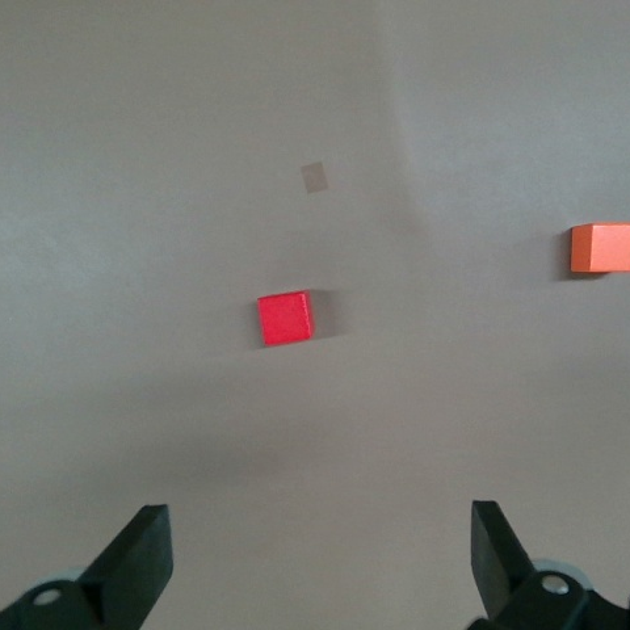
The red block located at (286,318) — how wide is it in reality?
[A] 54mm [B] 114mm [C] 25mm [D] 12mm
A
How far is the orange cube from where the picture was taken?
[A] 968mm [B] 510mm
B
Measure the straight-line distance from the red block located at (286,318) to the orange cube located at (604,248).
[A] 328mm [B] 509mm
A
